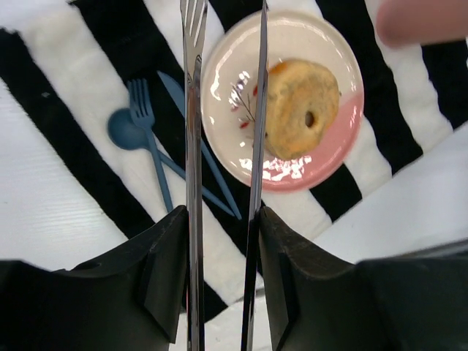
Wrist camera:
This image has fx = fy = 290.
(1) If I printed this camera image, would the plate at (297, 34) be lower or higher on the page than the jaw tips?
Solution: The plate at (297, 34) is higher in the camera image.
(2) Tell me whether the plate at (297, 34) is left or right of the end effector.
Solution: Pretty sure it's right.
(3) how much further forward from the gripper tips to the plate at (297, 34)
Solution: 26 centimeters.
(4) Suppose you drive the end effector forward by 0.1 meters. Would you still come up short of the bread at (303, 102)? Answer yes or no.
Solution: yes
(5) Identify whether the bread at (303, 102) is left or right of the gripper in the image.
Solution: Should be right.
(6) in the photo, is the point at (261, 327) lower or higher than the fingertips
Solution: In the photo, the point at (261, 327) appears lower than the fingertips.
